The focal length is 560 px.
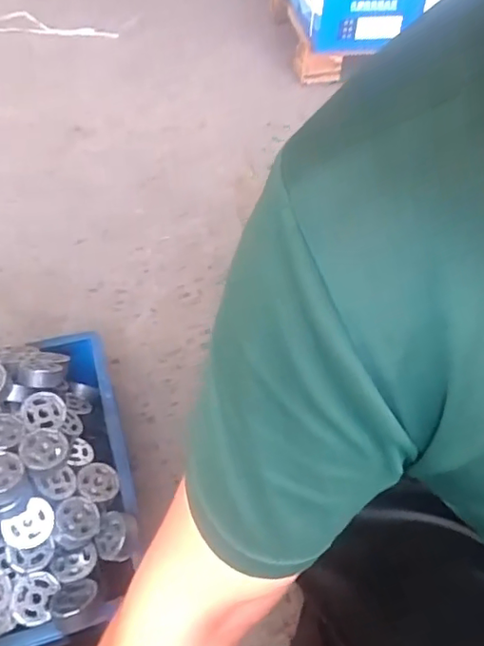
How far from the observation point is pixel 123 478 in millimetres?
703

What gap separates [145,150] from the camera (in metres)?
1.48

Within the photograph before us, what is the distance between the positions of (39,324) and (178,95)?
894 mm

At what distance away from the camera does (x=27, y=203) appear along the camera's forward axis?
1.28 meters

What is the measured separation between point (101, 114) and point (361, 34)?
28.61 inches

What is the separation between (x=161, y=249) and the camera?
1178 millimetres

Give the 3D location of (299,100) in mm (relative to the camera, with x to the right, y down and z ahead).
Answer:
(157, -615, 1529)

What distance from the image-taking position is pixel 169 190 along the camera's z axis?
1317 mm

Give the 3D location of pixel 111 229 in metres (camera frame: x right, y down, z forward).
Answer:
(-0.295, -0.211, 1.249)

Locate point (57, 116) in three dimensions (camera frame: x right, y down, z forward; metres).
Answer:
(-0.493, -0.552, 1.468)

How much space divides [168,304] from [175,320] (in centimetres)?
3.8

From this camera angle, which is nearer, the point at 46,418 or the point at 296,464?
the point at 296,464

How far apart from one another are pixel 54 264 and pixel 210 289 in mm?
335

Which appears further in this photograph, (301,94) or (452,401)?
(301,94)

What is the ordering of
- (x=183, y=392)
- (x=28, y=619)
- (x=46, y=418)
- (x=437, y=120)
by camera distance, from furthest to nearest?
1. (x=183, y=392)
2. (x=46, y=418)
3. (x=28, y=619)
4. (x=437, y=120)

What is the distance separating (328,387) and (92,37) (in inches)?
73.36

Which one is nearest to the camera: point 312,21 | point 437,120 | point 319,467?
point 437,120

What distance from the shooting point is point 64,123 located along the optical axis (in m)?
1.45

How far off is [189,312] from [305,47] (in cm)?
90.4

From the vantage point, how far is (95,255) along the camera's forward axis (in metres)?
1.18

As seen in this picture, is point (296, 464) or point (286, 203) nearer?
point (286, 203)

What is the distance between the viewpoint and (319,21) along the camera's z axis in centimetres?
144.2

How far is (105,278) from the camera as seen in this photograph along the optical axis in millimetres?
1126
